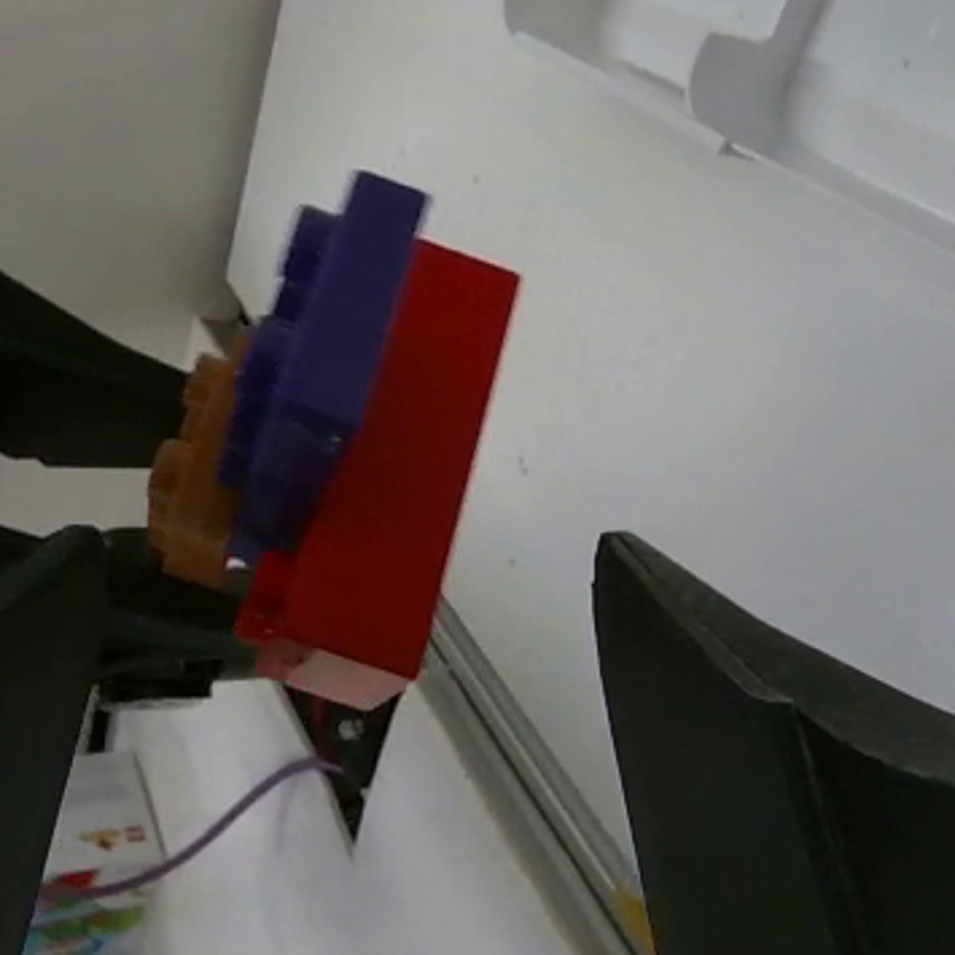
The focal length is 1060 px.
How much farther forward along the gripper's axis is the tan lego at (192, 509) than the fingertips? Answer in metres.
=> 0.007 m.
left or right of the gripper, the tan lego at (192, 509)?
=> Left.
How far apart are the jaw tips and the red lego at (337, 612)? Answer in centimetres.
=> 1.7 cm.
